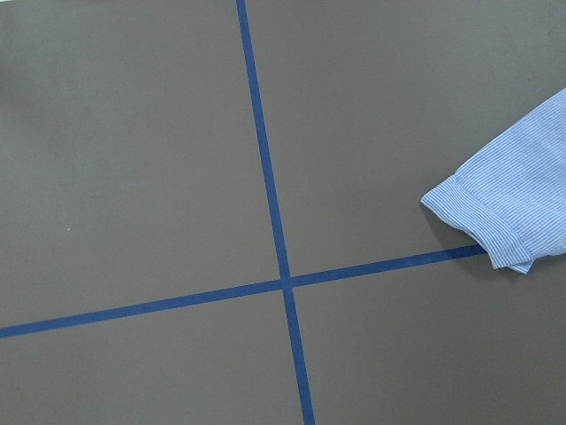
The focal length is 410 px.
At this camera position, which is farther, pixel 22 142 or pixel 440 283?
pixel 22 142

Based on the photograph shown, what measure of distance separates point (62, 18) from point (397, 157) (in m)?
0.427

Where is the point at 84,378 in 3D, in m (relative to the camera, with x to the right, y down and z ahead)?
(-0.194, 0.159, 0.400)

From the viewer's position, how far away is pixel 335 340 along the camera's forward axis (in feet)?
1.272

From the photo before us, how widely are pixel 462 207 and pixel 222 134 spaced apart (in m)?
0.254

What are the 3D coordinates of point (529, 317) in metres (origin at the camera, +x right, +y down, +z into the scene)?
(0.226, 0.094, 0.377)

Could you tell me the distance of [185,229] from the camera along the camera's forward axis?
0.423 m

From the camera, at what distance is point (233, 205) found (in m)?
0.424

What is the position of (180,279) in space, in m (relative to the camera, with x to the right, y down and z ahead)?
(-0.103, 0.064, 0.412)

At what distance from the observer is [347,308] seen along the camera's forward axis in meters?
0.393

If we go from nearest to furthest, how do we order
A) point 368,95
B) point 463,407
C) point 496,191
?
point 463,407 → point 496,191 → point 368,95

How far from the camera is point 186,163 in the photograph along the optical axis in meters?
0.438

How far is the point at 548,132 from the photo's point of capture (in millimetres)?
410

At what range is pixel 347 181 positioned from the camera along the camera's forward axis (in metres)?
0.419

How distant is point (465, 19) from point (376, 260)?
0.931 ft

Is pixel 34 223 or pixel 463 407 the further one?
pixel 34 223

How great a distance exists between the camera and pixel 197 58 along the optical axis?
0.464m

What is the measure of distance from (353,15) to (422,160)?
7.23 inches

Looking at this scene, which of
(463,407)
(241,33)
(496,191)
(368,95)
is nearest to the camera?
(463,407)

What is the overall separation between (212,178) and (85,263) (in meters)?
0.157

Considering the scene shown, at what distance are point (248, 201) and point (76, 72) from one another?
0.258 m

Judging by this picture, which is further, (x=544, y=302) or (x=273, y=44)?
(x=273, y=44)

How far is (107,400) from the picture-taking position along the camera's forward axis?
1.291 feet
